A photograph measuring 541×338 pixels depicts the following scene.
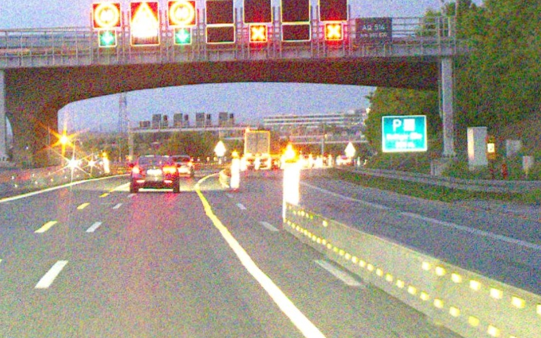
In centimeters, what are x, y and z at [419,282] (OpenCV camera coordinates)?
(144, 110, 2271)

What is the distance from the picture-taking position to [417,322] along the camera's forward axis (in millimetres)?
20960

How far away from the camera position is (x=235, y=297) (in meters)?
24.2

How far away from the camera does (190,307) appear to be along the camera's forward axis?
22538 millimetres

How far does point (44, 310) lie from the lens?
2213 centimetres

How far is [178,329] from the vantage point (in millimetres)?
19733

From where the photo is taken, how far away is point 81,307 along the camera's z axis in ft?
73.6

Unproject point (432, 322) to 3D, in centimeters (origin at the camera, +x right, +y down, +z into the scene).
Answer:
(146, 137, 2100)

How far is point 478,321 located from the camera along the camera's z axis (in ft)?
61.6

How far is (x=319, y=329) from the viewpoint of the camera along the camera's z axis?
1971 centimetres

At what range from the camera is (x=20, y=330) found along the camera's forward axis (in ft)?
64.1
